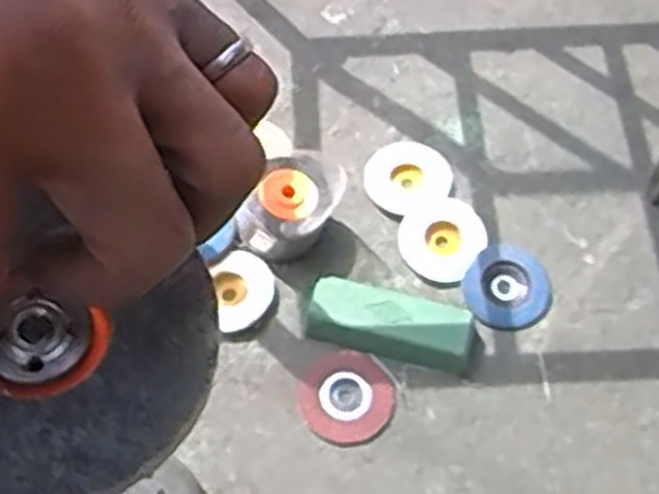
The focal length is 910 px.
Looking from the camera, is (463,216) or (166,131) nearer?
(166,131)

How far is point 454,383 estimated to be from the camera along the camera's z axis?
0.940 meters

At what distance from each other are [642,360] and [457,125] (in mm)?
353

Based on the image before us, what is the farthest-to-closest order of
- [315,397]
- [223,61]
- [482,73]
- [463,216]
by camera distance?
[482,73] > [463,216] > [315,397] > [223,61]

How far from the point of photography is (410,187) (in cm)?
105.7

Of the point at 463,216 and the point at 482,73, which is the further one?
the point at 482,73

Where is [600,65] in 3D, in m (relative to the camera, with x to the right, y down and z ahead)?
(0.333, -0.223, 1.126)

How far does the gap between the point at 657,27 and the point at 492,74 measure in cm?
21.5

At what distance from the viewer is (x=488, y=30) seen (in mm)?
1169

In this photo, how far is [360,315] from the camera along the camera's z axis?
0.945 meters

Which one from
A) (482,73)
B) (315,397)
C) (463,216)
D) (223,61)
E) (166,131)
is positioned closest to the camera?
(166,131)

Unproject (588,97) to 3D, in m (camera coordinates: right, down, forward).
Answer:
(0.309, -0.179, 1.094)

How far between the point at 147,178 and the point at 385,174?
0.872 meters

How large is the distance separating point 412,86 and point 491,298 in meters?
0.314

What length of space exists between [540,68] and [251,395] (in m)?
0.538

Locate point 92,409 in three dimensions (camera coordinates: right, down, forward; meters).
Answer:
(-0.061, 0.042, 0.235)

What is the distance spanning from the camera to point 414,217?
103.0cm

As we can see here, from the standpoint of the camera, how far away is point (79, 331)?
0.248 meters

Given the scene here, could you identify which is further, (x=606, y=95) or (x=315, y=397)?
(x=606, y=95)

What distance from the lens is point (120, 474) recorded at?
230mm

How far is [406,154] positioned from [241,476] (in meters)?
0.419

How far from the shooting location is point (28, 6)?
18.6 cm

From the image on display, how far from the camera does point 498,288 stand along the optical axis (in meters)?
0.980
